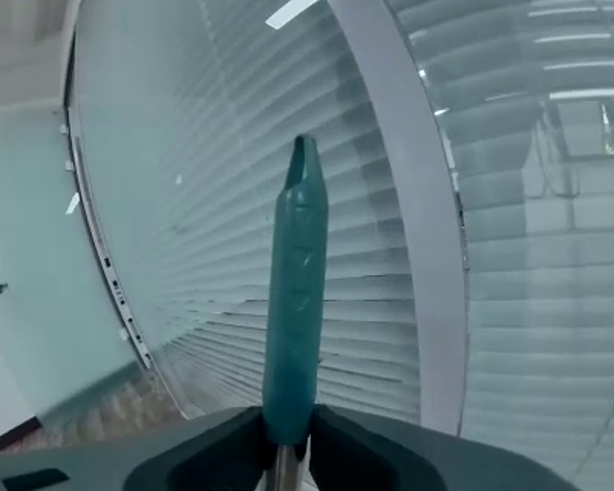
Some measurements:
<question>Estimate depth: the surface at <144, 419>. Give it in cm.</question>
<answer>84.4</answer>
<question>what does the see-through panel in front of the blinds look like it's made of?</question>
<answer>It looks like clear glass, since it's picking up reflections.</answer>
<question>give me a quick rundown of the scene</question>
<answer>A gripper with dark fingers is holding an upright teal object with a narrowed, open-looking tip. Behind it are glass panels with pale horizontal blinds, split by a light-coloured vertical frame. A bit of wood-look floor shows at the lower left.</answer>
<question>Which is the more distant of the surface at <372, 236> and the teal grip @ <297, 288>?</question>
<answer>surface at <372, 236></answer>
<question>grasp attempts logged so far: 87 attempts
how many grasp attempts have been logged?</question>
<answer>87 attempts</answer>
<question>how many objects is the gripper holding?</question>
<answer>Just one</answer>
